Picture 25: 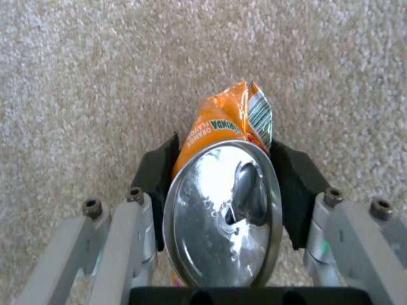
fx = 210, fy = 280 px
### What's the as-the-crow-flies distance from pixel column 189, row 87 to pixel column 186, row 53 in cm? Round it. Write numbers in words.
two centimetres

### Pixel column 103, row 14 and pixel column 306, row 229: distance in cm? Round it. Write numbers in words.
eighteen centimetres

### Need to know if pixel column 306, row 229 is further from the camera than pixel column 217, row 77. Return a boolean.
false

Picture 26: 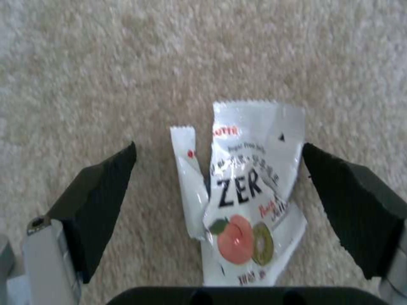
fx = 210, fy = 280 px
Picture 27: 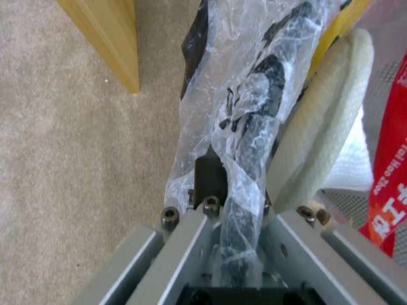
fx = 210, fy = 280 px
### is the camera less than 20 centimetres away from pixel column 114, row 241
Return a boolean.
false

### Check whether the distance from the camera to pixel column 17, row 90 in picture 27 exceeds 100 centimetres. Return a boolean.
false

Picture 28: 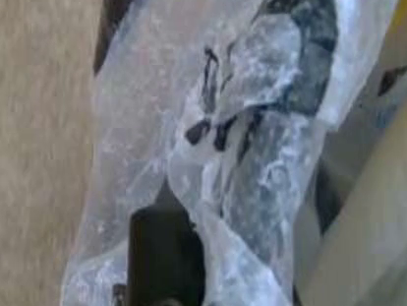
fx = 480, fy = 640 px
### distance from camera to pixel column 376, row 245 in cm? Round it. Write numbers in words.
thirteen centimetres

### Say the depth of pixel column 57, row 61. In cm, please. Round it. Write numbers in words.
forty-two centimetres

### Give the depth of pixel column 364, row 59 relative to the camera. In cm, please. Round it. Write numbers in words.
eleven centimetres

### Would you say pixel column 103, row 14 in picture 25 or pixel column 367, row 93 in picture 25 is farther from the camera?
pixel column 103, row 14 in picture 25

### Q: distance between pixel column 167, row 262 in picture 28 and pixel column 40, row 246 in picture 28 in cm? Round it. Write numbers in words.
twenty-nine centimetres

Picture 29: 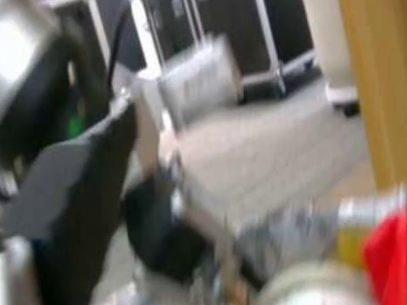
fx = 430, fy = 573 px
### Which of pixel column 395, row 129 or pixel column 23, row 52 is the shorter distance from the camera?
pixel column 23, row 52

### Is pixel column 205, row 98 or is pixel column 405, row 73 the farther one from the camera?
pixel column 405, row 73

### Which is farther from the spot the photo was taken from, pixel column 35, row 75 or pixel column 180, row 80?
pixel column 180, row 80

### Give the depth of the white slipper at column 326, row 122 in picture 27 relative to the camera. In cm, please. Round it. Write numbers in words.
twelve centimetres

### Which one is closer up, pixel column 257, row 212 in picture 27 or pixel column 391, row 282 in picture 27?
pixel column 391, row 282 in picture 27

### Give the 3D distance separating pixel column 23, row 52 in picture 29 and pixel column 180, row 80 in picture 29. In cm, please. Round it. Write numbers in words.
eight centimetres

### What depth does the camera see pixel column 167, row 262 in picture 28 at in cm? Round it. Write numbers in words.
twelve centimetres

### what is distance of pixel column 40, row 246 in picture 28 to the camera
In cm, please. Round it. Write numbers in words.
thirty-eight centimetres

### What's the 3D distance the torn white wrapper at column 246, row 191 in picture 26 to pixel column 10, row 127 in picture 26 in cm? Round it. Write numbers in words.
fifteen centimetres

